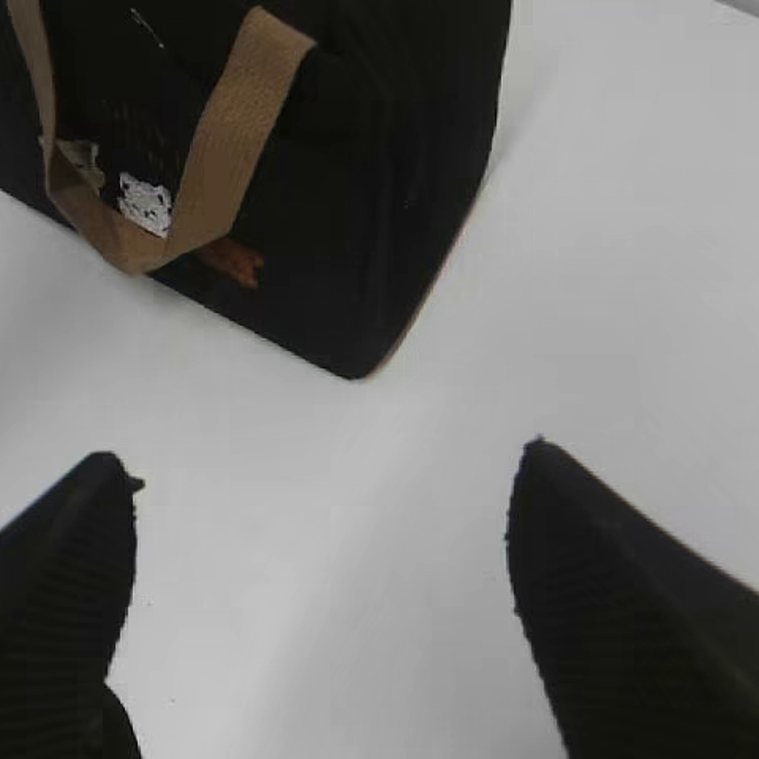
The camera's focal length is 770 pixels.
| hand lateral shift for the bag @ column 250, row 160 (millimeters) | left 26 |
| the bag @ column 250, row 160 depth along approach from fingertips (millimeters) | 211 |
| Wrist image vertical direction from the tool axis for the bag @ column 250, row 160 | up |
